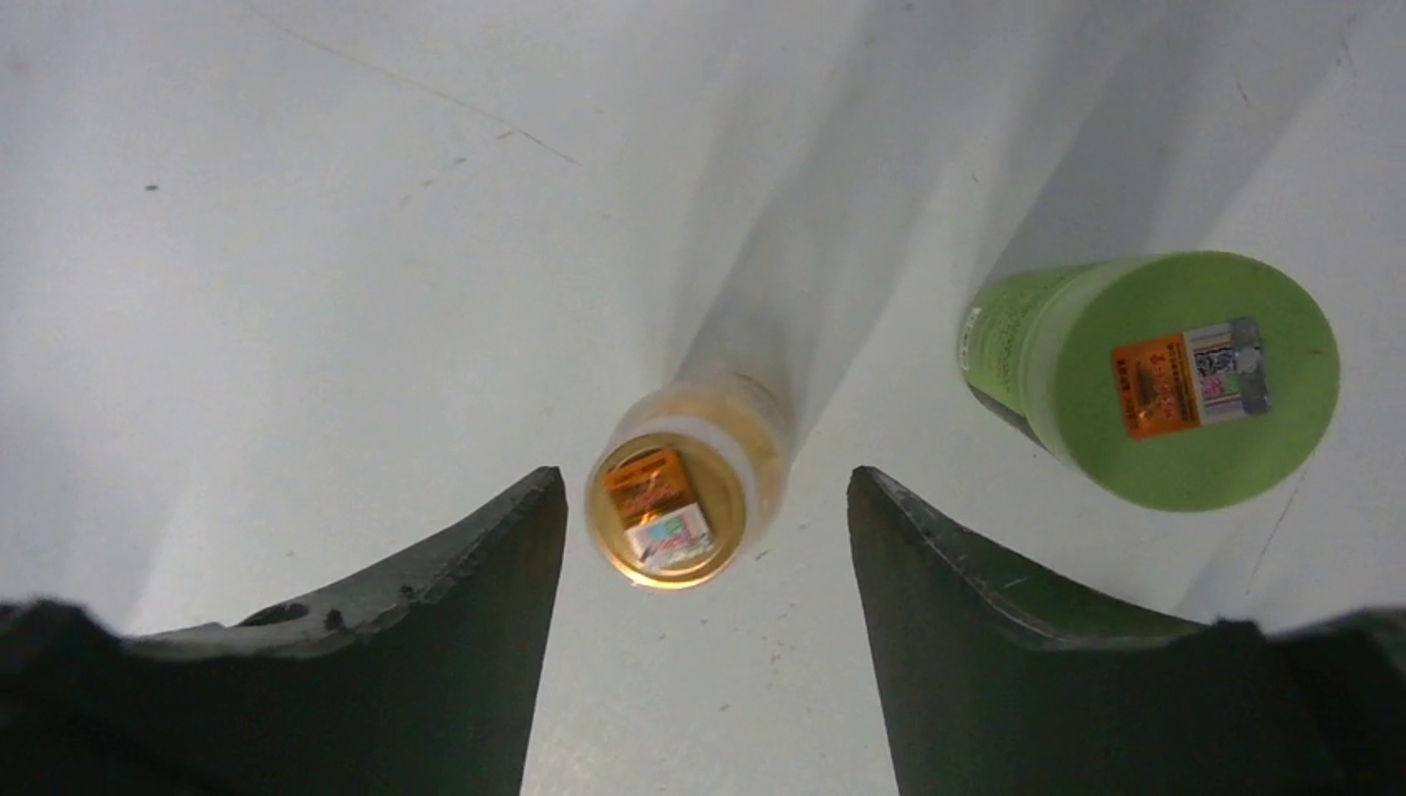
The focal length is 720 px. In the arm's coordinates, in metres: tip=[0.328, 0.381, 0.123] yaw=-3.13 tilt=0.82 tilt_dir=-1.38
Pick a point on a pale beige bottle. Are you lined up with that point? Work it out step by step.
Pale beige bottle: pixel (715, 422)
Going straight down, the gripper lands at: (715, 474)
Offset right in the picture ~ -0.002 m
Offset up in the picture ~ 0.010 m
Picture right, in the arm's axes = (cos(yaw), sin(yaw)) = (cos(-3.13), sin(-3.13)) = (-1.000, -0.012)
Picture up, in the arm's axes = (-sin(yaw), cos(yaw)) = (0.012, -1.000)
Move = offset right * picture right + offset up * picture up = -0.002 * (-1.000, -0.012) + 0.010 * (0.012, -1.000) = (0.002, -0.010) m
New position = tip + move = (0.328, 0.381) + (0.002, -0.010) = (0.330, 0.371) m
Length of the move = sqrt(0.002**2 + (-0.010)**2) = 0.010 m
Lined up (within 0.02 m)? 0.010 < 0.02, so yes
